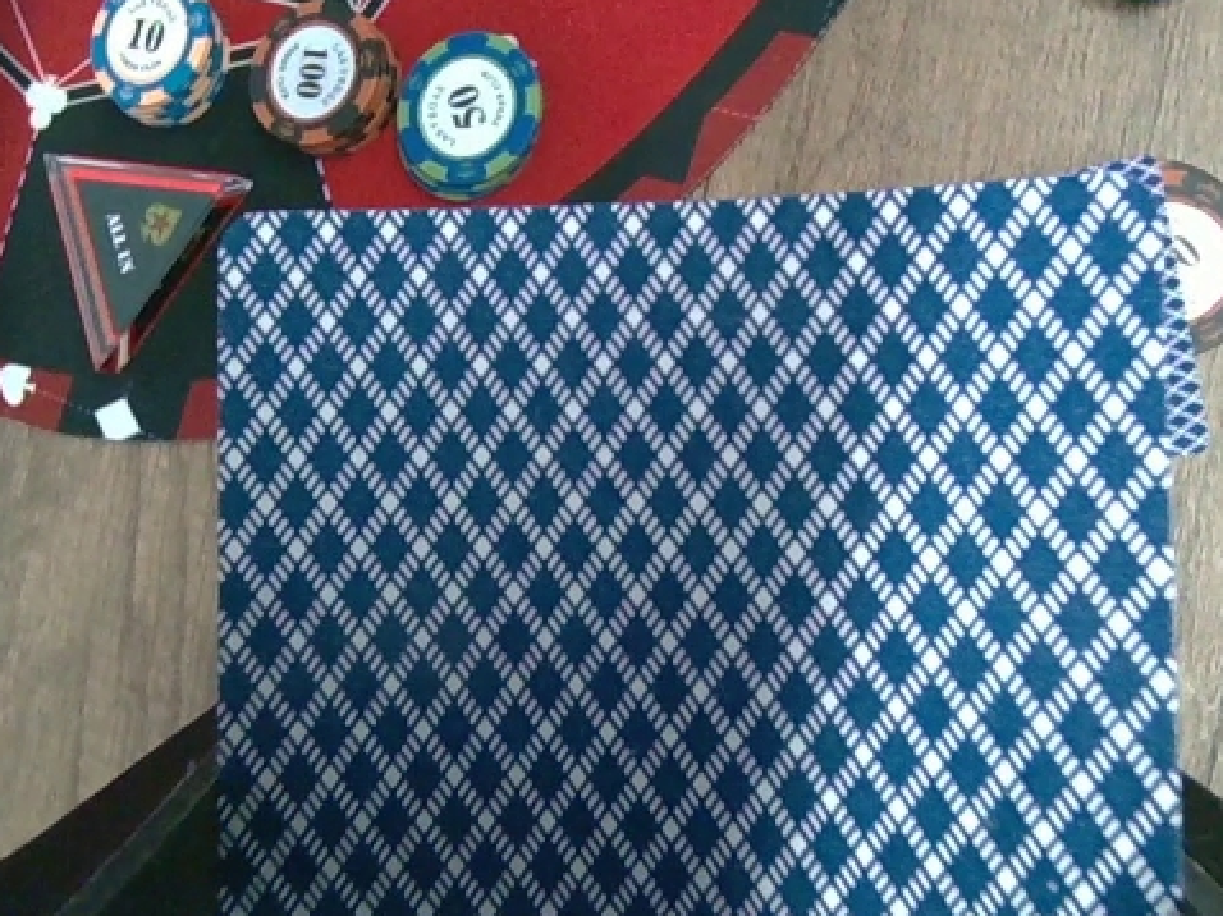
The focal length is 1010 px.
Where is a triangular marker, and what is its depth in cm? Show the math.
Location: (139, 241)
Edge pixels: (126, 365), (149, 167)
Size in pixels = sqrt((149 - 126)^2 + (365 - 167)^2) = 199 px
Physical size: about 5.8 cm
Distance = focal length * physical size / size in pixels = 1010 * 5.8 / 199 = 29.4 cm
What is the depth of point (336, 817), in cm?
6.5
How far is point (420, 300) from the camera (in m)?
0.07
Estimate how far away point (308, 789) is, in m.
0.07
